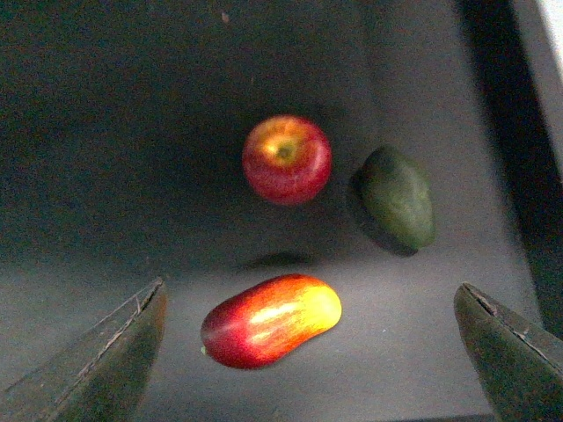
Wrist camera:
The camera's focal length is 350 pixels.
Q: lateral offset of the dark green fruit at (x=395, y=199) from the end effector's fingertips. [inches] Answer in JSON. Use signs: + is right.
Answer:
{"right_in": 3.6}
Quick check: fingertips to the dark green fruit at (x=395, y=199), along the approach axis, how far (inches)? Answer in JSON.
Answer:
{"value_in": 7.8}
